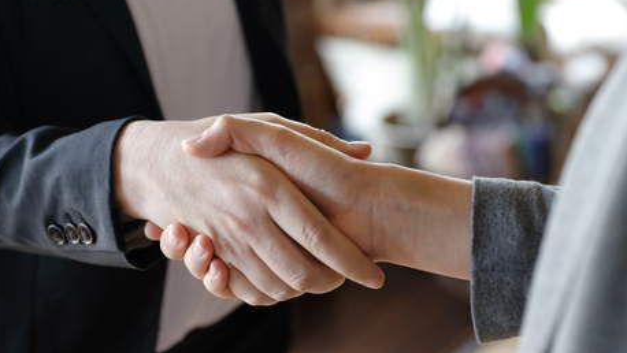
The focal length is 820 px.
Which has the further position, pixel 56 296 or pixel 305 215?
pixel 56 296

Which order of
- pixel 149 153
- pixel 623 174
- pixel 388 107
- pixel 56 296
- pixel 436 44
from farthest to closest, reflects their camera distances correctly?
1. pixel 436 44
2. pixel 388 107
3. pixel 56 296
4. pixel 149 153
5. pixel 623 174

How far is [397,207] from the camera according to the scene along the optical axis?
1.52 feet

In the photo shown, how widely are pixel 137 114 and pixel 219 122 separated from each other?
0.21 feet

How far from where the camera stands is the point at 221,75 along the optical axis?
56cm

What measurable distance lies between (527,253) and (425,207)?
61mm

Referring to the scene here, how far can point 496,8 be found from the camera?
89.5 inches

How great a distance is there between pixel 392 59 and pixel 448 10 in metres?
0.23

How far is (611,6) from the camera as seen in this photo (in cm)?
245

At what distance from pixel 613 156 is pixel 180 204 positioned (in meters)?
0.23

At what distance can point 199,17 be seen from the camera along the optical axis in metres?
0.53

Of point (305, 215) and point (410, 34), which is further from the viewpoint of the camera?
point (410, 34)

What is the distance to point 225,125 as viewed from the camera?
1.44 ft

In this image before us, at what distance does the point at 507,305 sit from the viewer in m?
0.46

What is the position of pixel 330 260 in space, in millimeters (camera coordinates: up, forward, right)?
(-46, 451, 9)

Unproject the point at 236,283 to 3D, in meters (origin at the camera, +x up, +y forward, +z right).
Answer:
(-0.06, 0.47, -0.04)

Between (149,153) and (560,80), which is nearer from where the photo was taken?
(149,153)

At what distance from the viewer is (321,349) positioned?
159 centimetres

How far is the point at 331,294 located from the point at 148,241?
121 cm

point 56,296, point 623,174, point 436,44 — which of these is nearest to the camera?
point 623,174

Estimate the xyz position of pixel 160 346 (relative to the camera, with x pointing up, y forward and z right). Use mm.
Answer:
(-124, 593, -111)

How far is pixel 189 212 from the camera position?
0.45 meters

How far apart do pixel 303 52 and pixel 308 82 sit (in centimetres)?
43
